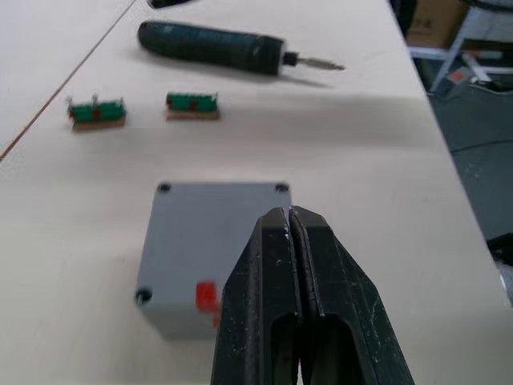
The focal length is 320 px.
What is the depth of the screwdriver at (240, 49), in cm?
32.0
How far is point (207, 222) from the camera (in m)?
0.162
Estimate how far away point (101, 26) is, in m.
0.400
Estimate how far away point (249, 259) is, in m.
0.071
